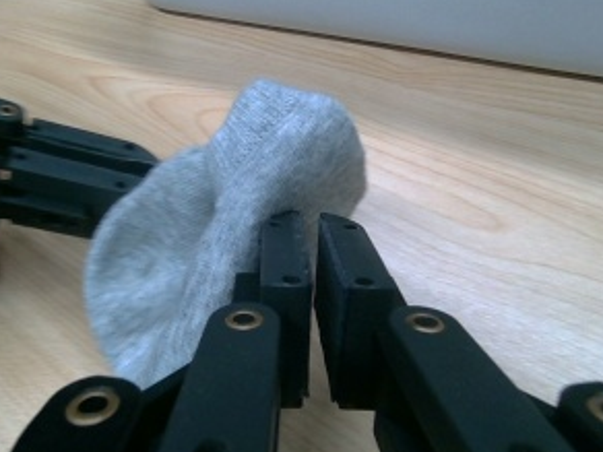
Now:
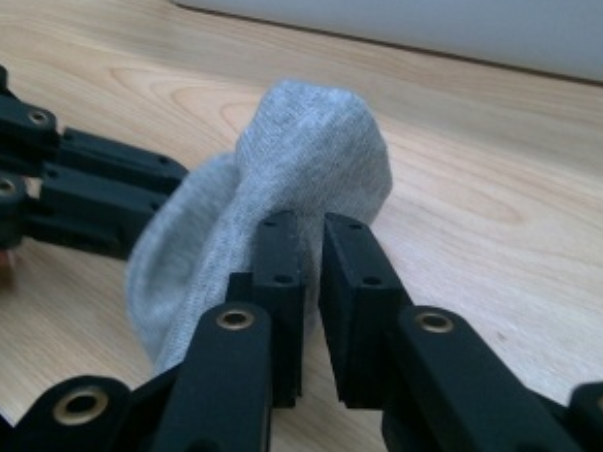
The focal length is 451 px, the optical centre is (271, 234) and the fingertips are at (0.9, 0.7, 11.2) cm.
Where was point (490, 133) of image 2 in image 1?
[472, 134]
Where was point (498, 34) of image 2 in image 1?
[481, 28]
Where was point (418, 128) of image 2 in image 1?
[396, 131]
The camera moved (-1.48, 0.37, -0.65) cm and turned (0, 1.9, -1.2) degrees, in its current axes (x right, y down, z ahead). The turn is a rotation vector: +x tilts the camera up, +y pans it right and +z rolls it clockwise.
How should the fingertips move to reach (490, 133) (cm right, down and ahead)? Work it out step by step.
Same point in image 1: (472, 134)
Lens distortion: small
Corrected for the turn = (472, 134) rotated by (0, -1.9, 1.2) degrees = (456, 139)
Parallax in x = 456 - 490 = -34 px
Pixels from centre = 456 - 271 = 185 px
Depth = (focal length * move right - pixels from centre * move ahead) / parallax = (451 * (-1.48) - 185 * (-0.65)) / (-34) = (-667.48 - (-120.25)) / (-34) = -547.23 / (-34) = 16.1 cm
Right of the camera = (x - centre x) * depth / focal length = (490 - 271) * 16.1 / 451 = 7.8 cm
Down from the camera = (y - centre y) * depth / focal length = (133 - 234) * 16.1 / 451 = -3.6 cm
Offset = (right, down, depth) - fingertips = (7.8, -3.6, 16.1) - (0.9, 0.7, 11.2) = (6.9, -4.3, 4.9) cm
If I closed now, would that point be between the fingertips? no
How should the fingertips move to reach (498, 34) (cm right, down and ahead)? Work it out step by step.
Same point in image 1: (481, 28)
Lens distortion: small
Corrected for the turn = (481, 28) rotated by (0, -1.9, 1.2) degrees = (467, 35)
Parallax in x = 467 - 498 = -31 px
Pixels from centre = 467 - 271 = 196 px
Depth = (focal length * move right - pixels from centre * move ahead) / parallax = (451 * (-1.48) - 196 * (-0.65)) / (-31) = (-667.48 - (-127.4)) / (-31) = -540.08 / (-31) = 17.4 cm
Right of the camera ~ 8.9 cm
Down from the camera ~ -7.8 cm
Offset = (right, down, depth) - fingertips = (8.9, -7.8, 17.4) - (0.9, 0.7, 11.2) = (8.0, -8.5, 6.2) cm
If I closed now, would that point be between the fingertips? no
